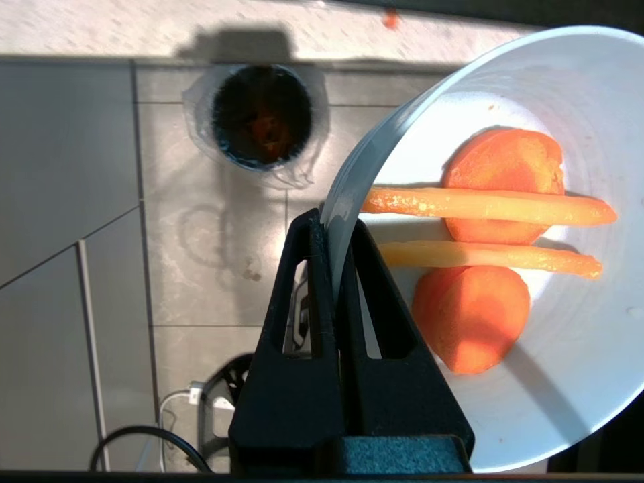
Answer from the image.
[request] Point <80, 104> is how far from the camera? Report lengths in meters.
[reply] About 0.680 meters
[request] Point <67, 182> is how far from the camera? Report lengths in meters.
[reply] About 0.642 meters
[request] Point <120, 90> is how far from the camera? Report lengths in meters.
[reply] About 0.865 meters
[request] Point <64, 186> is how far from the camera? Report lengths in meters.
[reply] About 0.632 meters
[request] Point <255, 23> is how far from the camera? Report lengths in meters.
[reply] About 0.278 meters
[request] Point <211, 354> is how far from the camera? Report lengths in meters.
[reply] About 1.228 meters
